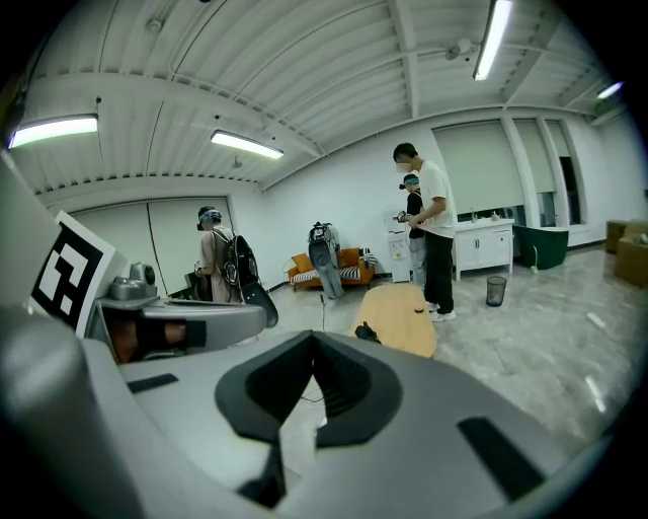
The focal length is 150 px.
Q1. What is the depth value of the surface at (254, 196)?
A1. about 354 cm

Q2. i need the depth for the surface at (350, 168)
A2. about 262 cm

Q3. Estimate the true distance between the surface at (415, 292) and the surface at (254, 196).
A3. about 387 cm

